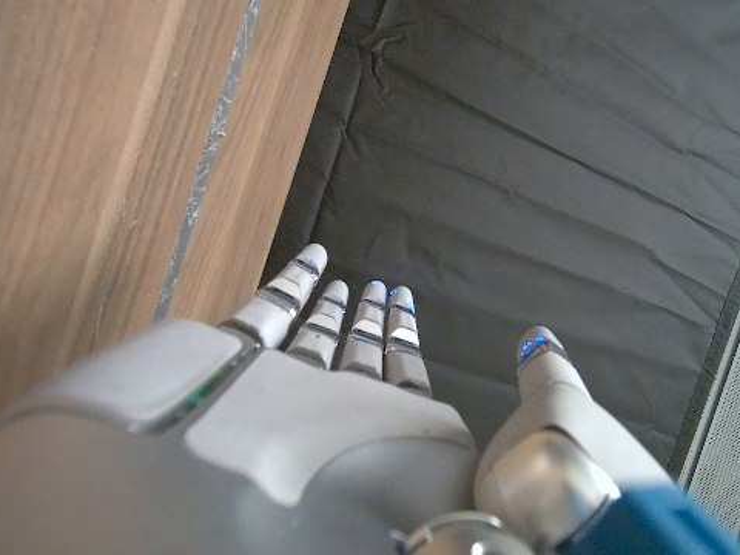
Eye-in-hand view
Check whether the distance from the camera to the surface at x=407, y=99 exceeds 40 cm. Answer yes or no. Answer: Yes
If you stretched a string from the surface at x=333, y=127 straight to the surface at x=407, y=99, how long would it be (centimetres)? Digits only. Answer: 12
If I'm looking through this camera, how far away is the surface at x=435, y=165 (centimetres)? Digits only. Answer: 55
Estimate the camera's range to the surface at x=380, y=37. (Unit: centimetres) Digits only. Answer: 54
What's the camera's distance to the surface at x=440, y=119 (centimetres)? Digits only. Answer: 55
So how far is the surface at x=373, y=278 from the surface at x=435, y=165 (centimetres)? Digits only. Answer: 19
